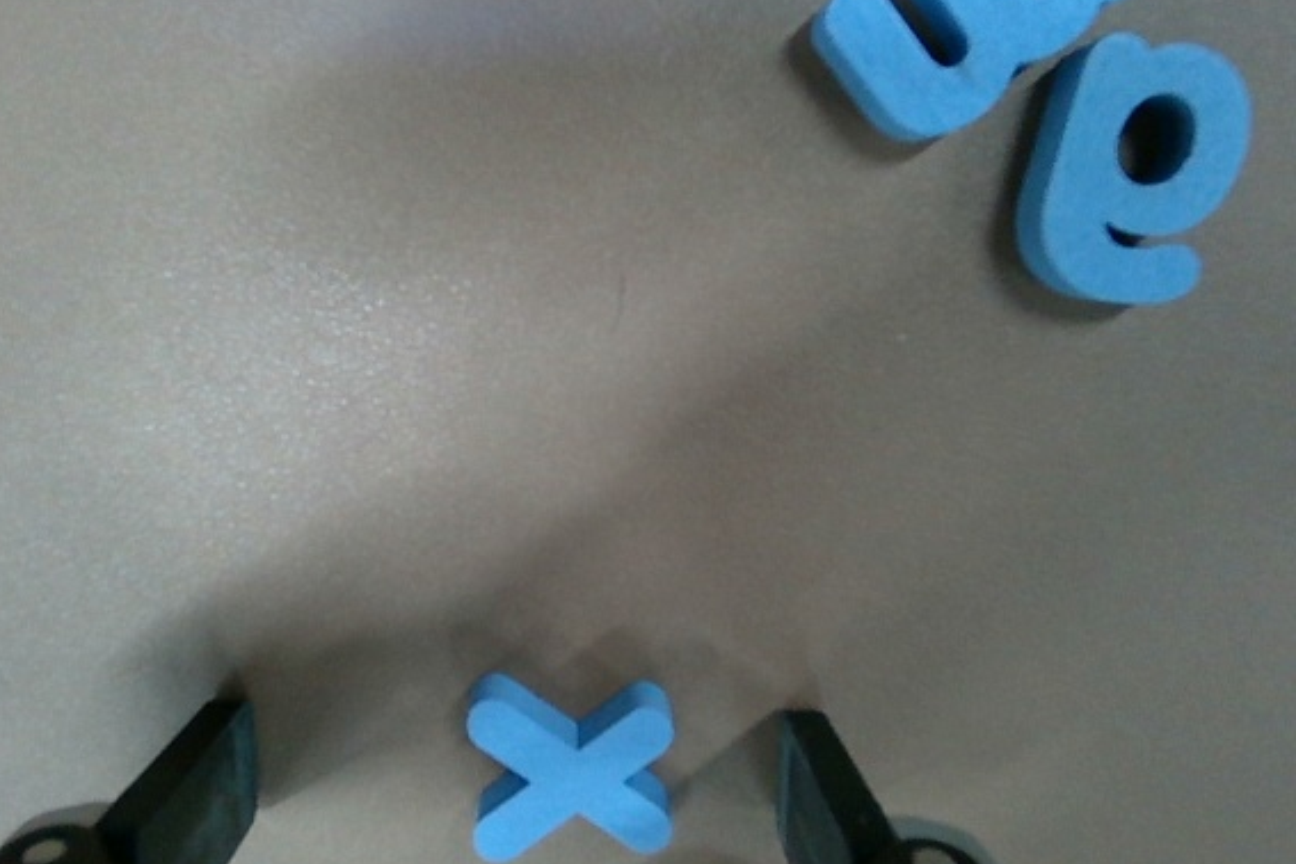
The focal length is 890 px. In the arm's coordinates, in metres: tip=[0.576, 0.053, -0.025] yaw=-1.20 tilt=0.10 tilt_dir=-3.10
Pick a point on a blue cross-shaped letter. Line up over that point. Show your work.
Blue cross-shaped letter: pixel (572, 769)
Spot straight below the gripper: (516, 754)
Gap right in the image ~ 0.011 m
Gap up in the image ~ 0.013 m
Image right, in the arm's axes = (cos(yaw), sin(yaw)) = (cos(-1.20), sin(-1.20)) = (0.362, -0.932)
Image up, in the arm's axes = (-sin(yaw), cos(yaw)) = (0.932, 0.362)
Move = gap right * image right + gap up * image up = 0.011 * (0.362, -0.932) + 0.013 * (0.932, 0.362) = (0.016, -0.006) m
New position = tip + move = (0.576, 0.053) + (0.016, -0.006) = (0.592, 0.047) m
Length of the move = sqrt(0.016**2 + (-0.006)**2) = 0.017 m
Lined up to begin with (within 0.02 m)? 0.017 < 0.02, so yes
